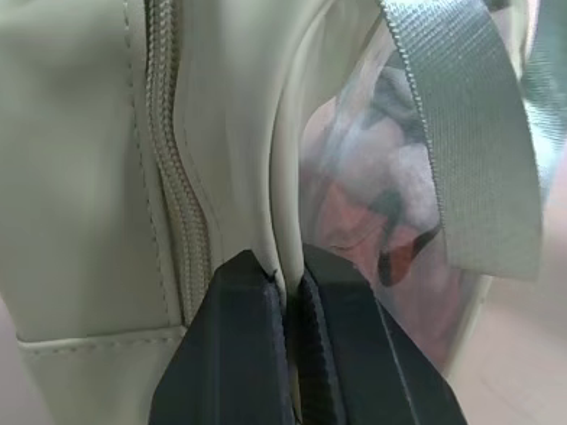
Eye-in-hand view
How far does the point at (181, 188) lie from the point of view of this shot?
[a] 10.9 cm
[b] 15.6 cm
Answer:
a
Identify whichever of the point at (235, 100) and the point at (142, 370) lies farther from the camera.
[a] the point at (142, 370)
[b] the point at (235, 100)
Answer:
a
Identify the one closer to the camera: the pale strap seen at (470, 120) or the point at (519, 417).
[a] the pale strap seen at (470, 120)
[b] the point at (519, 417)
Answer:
a
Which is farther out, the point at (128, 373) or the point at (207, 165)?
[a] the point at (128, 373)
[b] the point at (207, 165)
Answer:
a
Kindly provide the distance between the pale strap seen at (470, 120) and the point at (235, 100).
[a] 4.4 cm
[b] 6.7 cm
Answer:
a
